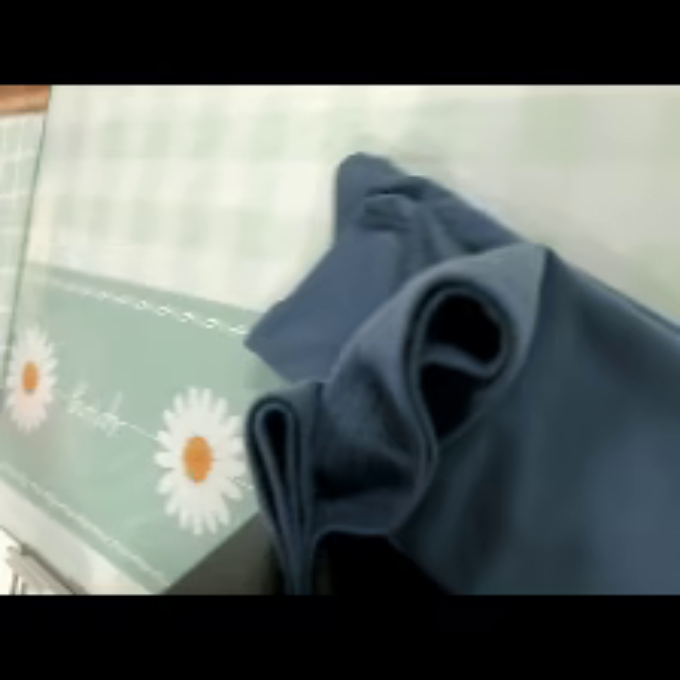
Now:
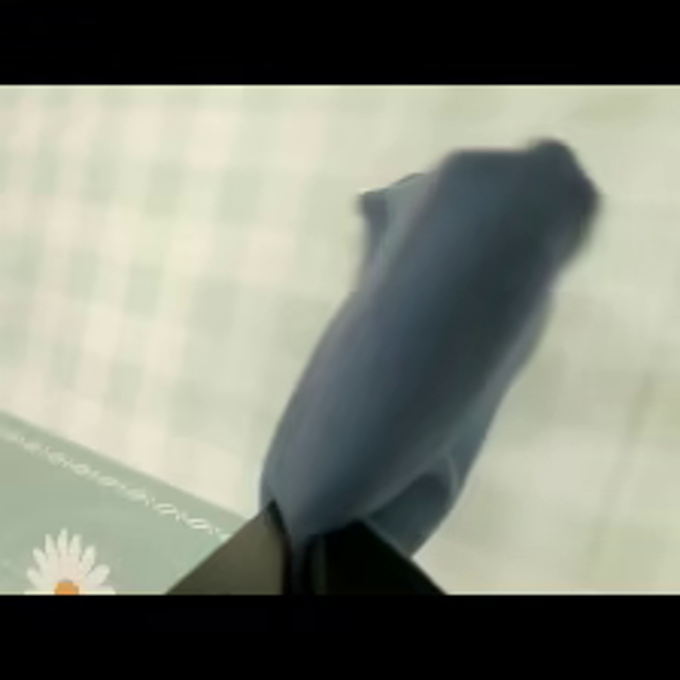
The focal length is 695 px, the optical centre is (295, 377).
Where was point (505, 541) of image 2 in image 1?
out of view
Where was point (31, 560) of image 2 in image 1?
[161, 422]
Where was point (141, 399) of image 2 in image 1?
[274, 239]
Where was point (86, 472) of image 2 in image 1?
[217, 324]
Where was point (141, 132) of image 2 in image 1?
out of view
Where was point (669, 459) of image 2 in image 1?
out of view
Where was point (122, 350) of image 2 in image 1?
[256, 194]
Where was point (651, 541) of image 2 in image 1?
out of view
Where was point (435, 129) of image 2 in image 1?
out of view
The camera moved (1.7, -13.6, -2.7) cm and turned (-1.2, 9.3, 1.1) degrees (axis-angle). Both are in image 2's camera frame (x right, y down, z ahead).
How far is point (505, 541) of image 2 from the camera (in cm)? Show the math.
Same point in image 1: out of view, so can't triangulate
Depth by eye ≈ 39.5 cm
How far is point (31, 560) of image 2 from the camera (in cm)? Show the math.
Same point in image 1: (161, 422)
Lens distortion: small
Without the rotation = (161, 422) rotated by (1.2, -9.3, -1.1) degrees = (40, 413)
Disparity in y = 413 - 560 = -147 px
Pixels from centre = 413 - 377 = 36 px
Depth = (focal length * move down - pixels from centre * move ahead) / disparity = (695 * (-13.6) - 36 * (-2.7)) / (-147) = (-9452 - (-97.2)) / (-147) = -9354.8 / (-147) = 63.6 cm
